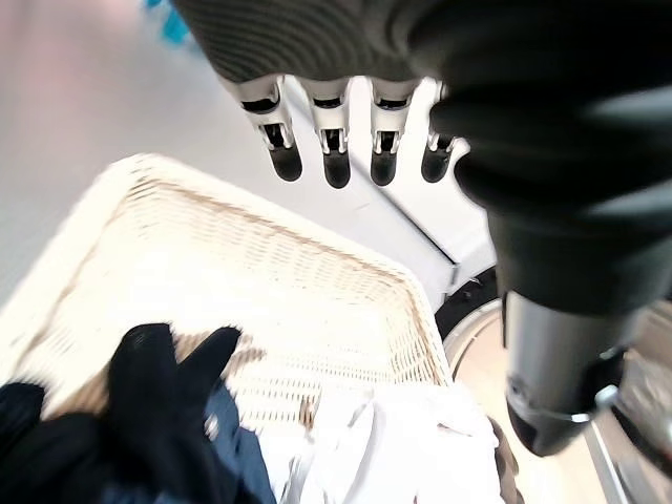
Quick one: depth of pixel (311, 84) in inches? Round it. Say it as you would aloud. Five inches
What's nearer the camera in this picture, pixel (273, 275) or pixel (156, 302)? Pixel (156, 302)
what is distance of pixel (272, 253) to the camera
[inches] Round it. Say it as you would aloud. Fourteen inches
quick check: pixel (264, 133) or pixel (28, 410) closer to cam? Pixel (264, 133)
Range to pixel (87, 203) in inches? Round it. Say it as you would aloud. Nine inches
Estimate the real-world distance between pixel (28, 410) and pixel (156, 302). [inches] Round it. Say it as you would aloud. Five inches
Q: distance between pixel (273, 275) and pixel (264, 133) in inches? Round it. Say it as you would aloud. Ten inches
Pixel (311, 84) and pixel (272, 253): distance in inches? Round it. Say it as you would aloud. Ten inches
